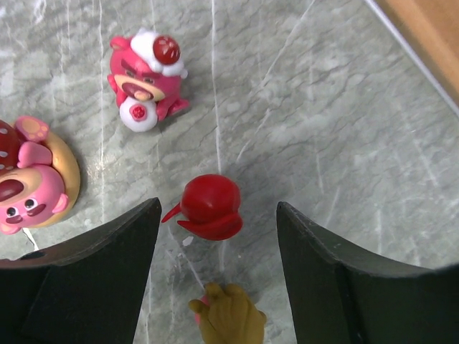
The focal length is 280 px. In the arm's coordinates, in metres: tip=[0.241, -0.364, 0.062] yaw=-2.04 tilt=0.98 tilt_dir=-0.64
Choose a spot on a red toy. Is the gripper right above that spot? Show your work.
Red toy: pixel (209, 204)
Going straight down, the gripper lands at: (217, 207)
Gap right in the image ≈ -0.004 m
Gap up in the image ≈ 0.001 m
Image right, in the arm's axes = (cos(yaw), sin(yaw)) = (cos(-2.04), sin(-2.04)) = (-0.452, -0.892)
Image up, in the arm's axes = (-sin(yaw), cos(yaw)) = (0.892, -0.452)
Move = gap right × image right + gap up × image up = -0.004 × (-0.452, -0.892) + 0.001 × (0.892, -0.452) = (0.003, 0.003) m
Goal = tip + move = (0.241, -0.364) + (0.003, 0.003) = (0.244, -0.361) m
Distance to move = √(0.003² + 0.003²) = 0.004 m
Lined up (within 0.02 m)? 0.004 < 0.02, so yes
